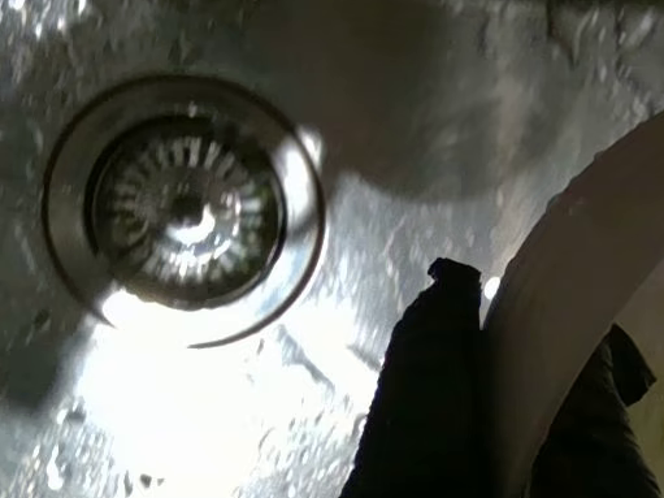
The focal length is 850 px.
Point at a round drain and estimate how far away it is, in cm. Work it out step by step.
Pixel: (182, 190)
Endpoints: (48, 179), (320, 238)
Apparent size = √((320 - 48)² + (238 - 179)²) = 278 px
True size ≈ 12.1 cm
Distance from the camera = focal length × true size / apparent size = 850 × 12.1 / 278 = 37.0 cm
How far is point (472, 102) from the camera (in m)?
0.400
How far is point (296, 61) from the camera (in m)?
0.377
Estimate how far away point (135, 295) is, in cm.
38.6
